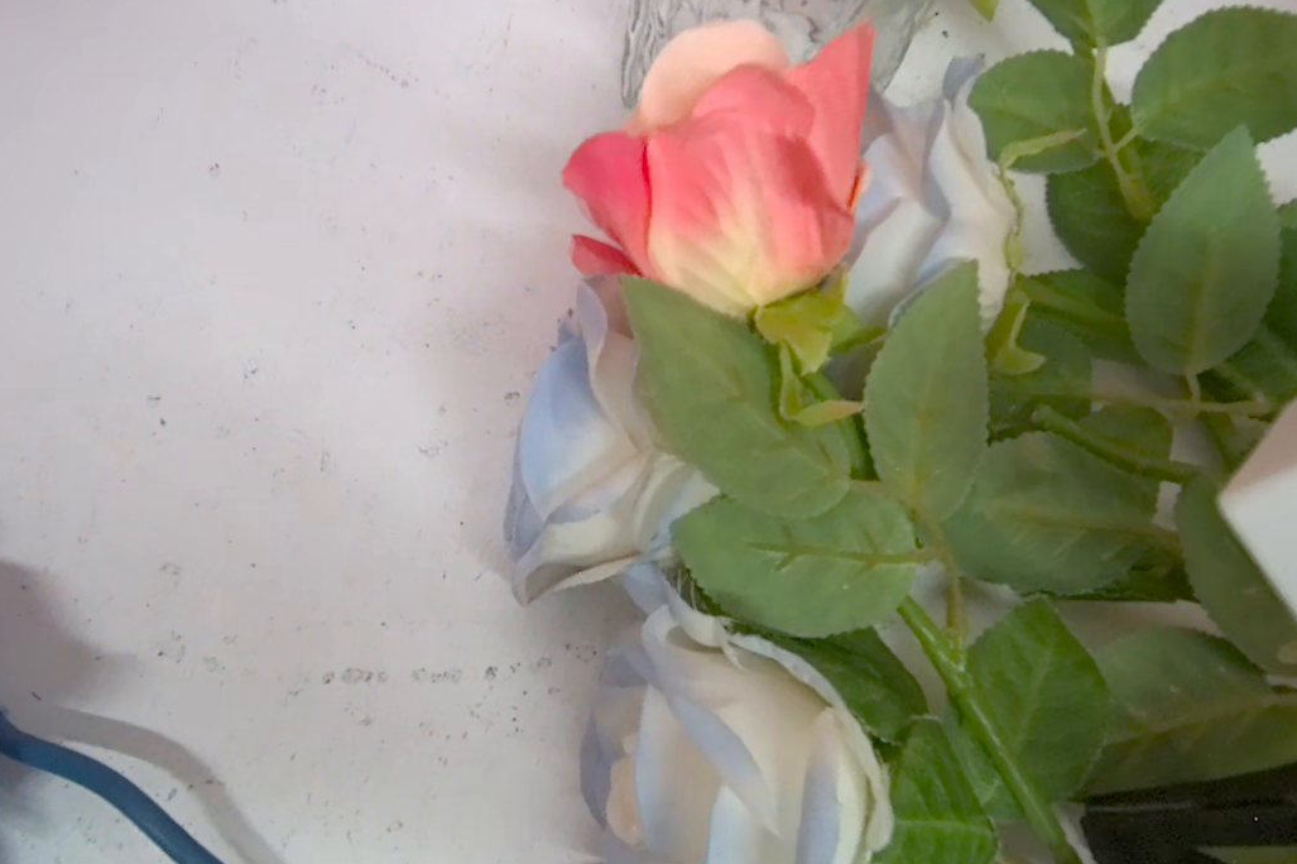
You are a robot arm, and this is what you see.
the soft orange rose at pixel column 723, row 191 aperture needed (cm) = 5.6
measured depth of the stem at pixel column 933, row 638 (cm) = 18.1
